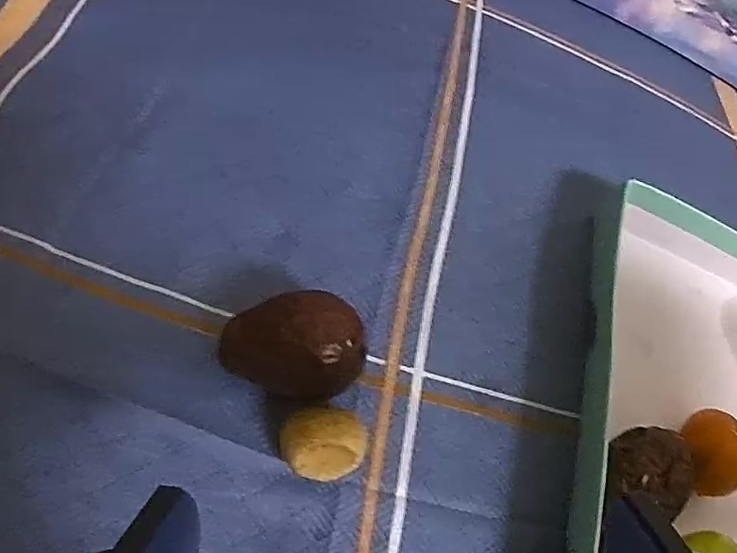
**Question:** Please work out how wide the small yellow-green fruit @ <321, 441> is.
**Answer:** 1.0 inches.

**Question:** How wide is the dark brown wrinkled fruit @ <300, 343>, for grasping purposes?
**Answer:** 1.7 inches.

**Question:** I'm wondering how far the dark brown wrinkled fruit @ <300, 343> is from the small yellow-green fruit @ <321, 441>.
**Answer:** 1.1 inches.

